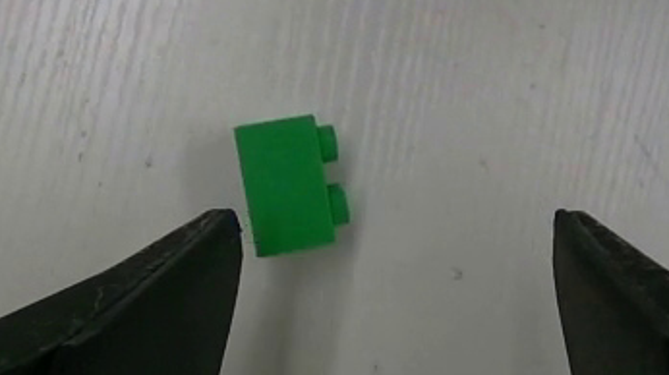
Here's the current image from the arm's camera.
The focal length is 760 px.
Prompt: Could you tell me the width of the green lego?
[A] 2 centimetres
[B] 4 centimetres
[C] 14 centimetres
[D] 7 centimetres
Response: A

Prompt: Along its longest axis, how long is the green lego?
[A] 5 centimetres
[B] 3 centimetres
Response: B

Prompt: What's the camera depth reading for the green lego?
[A] 18 centimetres
[B] 39 centimetres
Response: A

